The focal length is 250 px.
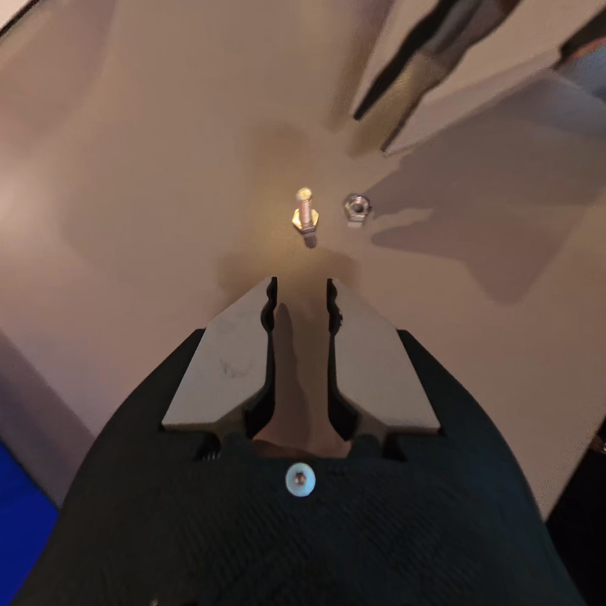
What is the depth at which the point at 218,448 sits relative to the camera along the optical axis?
66mm

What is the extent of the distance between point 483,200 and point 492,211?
0.010 m

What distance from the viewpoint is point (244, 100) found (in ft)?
0.655

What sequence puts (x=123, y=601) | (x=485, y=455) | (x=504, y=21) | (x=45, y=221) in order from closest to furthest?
(x=123, y=601) → (x=485, y=455) → (x=504, y=21) → (x=45, y=221)

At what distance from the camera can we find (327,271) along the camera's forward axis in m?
0.182

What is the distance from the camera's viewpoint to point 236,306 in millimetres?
106

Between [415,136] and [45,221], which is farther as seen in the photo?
[45,221]

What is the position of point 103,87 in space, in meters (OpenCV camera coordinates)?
(-0.161, -0.173, 0.204)

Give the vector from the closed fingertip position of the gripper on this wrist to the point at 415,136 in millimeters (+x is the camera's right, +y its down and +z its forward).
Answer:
(53, -64, -33)

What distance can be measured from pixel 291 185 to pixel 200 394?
0.546ft

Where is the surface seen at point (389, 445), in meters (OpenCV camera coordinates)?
(0.022, 0.036, 0.064)

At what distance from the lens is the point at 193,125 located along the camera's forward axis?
0.198 m

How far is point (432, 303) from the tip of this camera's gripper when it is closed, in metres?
0.095

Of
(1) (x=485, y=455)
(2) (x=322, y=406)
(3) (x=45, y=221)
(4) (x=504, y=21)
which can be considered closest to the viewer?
(1) (x=485, y=455)

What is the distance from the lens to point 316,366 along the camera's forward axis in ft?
0.572

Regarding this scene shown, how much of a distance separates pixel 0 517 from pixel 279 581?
0.681 feet

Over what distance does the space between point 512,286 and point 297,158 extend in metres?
0.180

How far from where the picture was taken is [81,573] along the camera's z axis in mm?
39

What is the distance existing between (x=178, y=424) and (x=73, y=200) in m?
0.222

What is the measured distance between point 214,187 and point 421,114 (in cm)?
14.3

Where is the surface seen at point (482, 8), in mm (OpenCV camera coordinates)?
(142, -232, 200)

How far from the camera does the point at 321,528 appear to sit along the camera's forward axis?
0.143 ft

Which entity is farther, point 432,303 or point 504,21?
point 432,303

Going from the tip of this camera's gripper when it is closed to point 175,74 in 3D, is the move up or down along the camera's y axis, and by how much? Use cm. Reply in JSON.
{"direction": "up", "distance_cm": 16.9}

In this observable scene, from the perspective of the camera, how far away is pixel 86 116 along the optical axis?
20.1cm

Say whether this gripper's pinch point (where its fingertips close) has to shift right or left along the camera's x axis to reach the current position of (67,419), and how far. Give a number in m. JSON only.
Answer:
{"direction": "left", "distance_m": 0.161}
